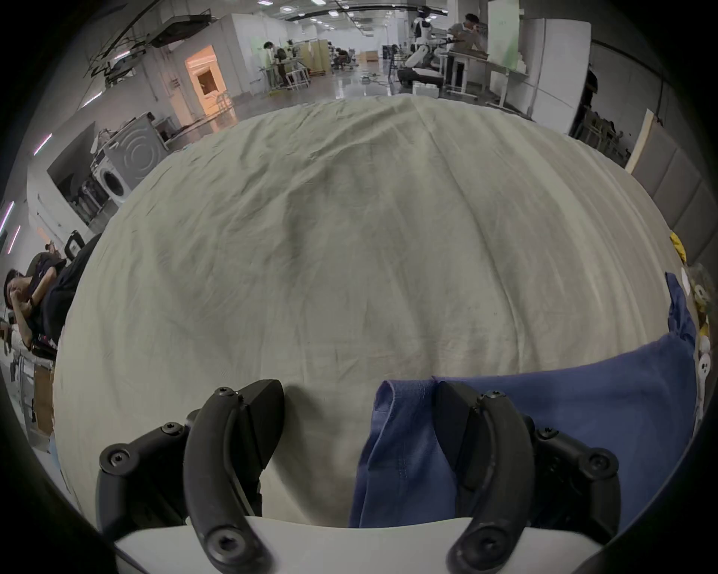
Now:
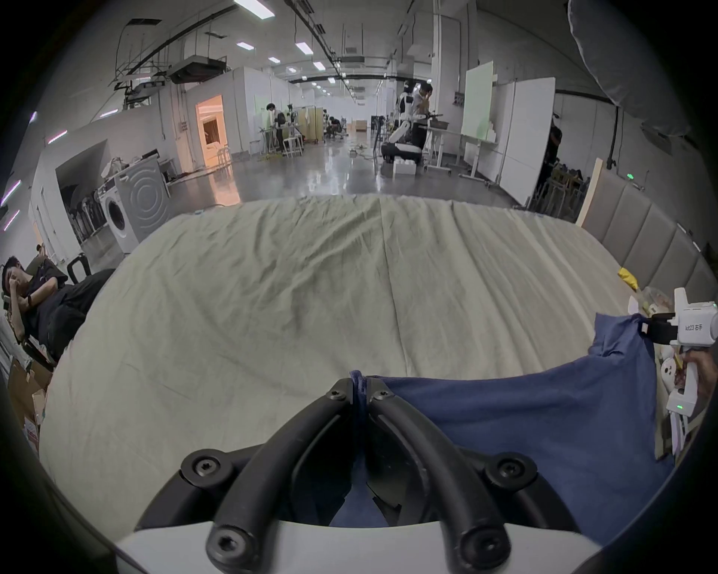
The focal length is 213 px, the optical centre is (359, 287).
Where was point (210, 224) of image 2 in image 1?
[194, 152]
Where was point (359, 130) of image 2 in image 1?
[370, 61]
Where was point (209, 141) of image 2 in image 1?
[206, 92]
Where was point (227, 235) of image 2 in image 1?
[211, 155]
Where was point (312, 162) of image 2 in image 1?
[321, 93]
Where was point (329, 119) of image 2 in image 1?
[335, 50]
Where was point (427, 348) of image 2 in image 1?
[539, 294]
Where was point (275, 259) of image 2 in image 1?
[267, 162]
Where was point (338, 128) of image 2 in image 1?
[346, 59]
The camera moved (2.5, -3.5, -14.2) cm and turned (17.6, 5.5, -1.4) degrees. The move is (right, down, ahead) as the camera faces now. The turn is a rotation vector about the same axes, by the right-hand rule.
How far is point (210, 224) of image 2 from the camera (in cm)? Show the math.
Match in image 1: (194, 152)
Lens distortion: too large to triangulate
Depth by eye ≈ 55.1 cm
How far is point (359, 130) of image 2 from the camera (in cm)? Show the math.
Match in image 1: (370, 61)
Lens distortion: too large to triangulate
Depth by eye ≈ 531.7 cm
